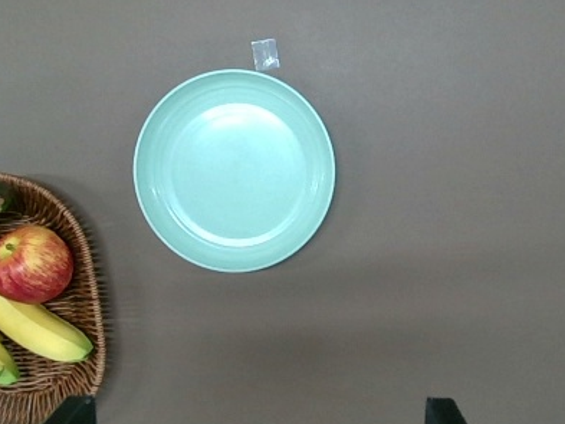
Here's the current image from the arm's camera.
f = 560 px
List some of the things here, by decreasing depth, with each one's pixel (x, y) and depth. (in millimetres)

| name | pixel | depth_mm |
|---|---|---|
| turquoise plate | [235, 170] | 560 |
| clear tape piece | [265, 52] | 556 |

